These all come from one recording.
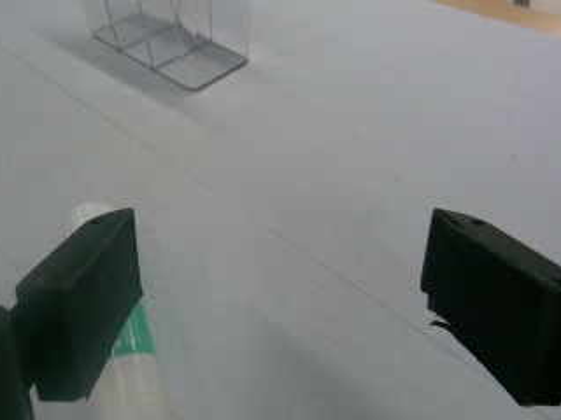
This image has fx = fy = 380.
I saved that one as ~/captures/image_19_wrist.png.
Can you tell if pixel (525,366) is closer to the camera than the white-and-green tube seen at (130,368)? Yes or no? Yes.
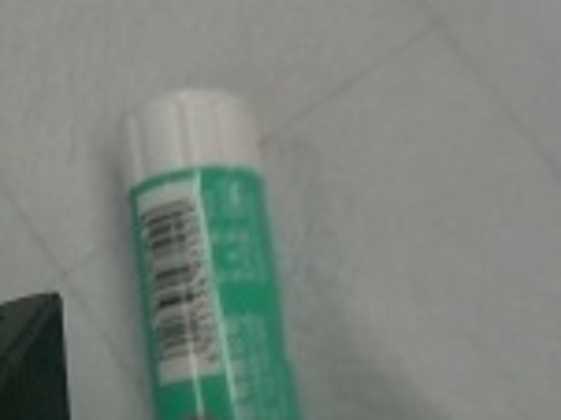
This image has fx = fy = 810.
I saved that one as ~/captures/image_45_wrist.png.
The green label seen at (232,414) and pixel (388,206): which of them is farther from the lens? pixel (388,206)
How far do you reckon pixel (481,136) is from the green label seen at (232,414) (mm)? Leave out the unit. 78
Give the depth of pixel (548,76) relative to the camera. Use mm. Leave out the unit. 170
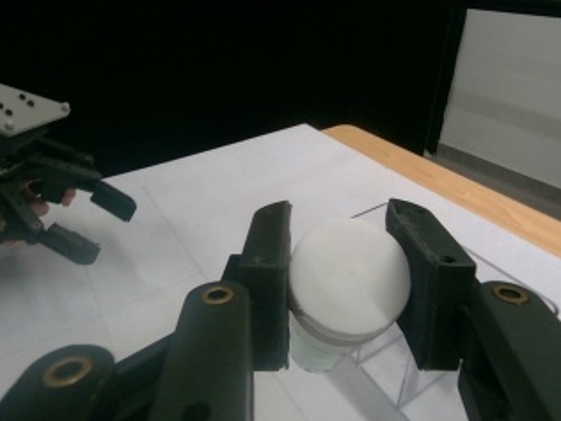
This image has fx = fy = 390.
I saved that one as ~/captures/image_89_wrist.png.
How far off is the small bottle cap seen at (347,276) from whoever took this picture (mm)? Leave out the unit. 85
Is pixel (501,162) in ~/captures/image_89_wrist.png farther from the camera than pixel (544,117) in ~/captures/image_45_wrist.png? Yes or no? Yes.
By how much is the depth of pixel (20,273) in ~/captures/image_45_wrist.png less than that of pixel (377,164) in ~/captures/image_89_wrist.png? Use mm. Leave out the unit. 395
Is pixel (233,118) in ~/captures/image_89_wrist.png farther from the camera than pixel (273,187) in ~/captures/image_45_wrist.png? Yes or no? Yes.
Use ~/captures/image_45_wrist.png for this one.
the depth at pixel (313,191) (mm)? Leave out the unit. 163
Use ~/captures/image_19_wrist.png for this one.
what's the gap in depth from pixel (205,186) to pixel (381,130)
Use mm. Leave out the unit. 37
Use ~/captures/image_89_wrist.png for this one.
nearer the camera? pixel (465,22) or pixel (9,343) pixel (9,343)
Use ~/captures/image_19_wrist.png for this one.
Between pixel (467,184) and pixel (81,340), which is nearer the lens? pixel (81,340)
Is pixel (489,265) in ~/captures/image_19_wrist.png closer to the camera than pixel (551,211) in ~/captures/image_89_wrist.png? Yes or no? Yes.
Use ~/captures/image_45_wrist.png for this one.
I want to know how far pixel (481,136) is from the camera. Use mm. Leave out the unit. 167
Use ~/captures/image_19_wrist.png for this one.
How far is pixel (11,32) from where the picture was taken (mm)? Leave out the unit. 298
